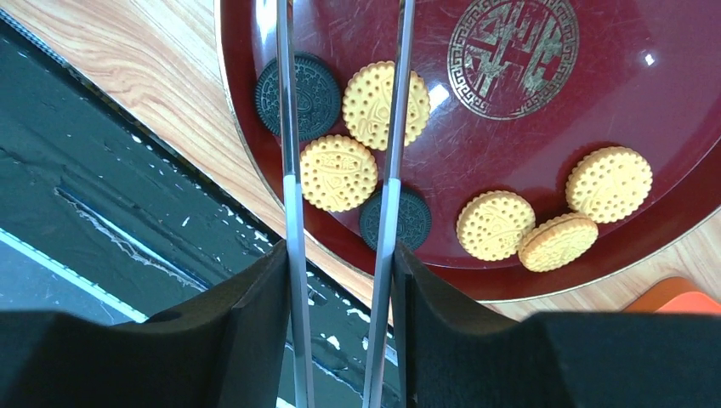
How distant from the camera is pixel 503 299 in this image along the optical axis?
239 millimetres

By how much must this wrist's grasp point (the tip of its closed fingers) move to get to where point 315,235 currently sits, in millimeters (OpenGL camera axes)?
(-19, -1, -69)

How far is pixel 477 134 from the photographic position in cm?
21.5

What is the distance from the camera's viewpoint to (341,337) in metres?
0.290

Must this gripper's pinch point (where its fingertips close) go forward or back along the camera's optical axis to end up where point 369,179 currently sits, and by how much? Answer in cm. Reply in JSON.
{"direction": "forward", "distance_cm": 6.8}

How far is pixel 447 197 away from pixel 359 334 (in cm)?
13.4

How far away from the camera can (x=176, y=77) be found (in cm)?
20.6

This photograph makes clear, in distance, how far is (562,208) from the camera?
0.237m

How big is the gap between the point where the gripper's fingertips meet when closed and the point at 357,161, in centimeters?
7.6

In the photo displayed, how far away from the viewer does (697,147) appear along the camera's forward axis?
0.220 m

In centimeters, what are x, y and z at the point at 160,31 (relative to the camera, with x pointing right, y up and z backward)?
(-10.6, 9.2, -19.6)

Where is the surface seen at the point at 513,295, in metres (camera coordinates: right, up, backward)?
(0.103, -0.062, -0.241)

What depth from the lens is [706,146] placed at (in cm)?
21.9

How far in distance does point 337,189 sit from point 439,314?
5.94 inches

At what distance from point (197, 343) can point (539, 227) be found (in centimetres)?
21.2

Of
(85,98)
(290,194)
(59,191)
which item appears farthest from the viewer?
(59,191)

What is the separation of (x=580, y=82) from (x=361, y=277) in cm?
18.3

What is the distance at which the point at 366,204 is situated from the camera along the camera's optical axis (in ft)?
0.739

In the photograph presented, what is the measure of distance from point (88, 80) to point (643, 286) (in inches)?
15.50

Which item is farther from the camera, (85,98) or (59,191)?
(59,191)

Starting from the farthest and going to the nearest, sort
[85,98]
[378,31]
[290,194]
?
[85,98], [378,31], [290,194]

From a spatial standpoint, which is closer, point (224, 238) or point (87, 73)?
point (87, 73)

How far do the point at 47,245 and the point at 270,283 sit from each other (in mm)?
234

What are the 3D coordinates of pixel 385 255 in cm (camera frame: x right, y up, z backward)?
(1.0, -2.0, -13.3)

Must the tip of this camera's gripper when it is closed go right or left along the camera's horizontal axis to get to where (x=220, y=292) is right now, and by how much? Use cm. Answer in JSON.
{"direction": "left", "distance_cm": 2.8}

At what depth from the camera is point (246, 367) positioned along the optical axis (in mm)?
86

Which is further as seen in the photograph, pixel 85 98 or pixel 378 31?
pixel 85 98
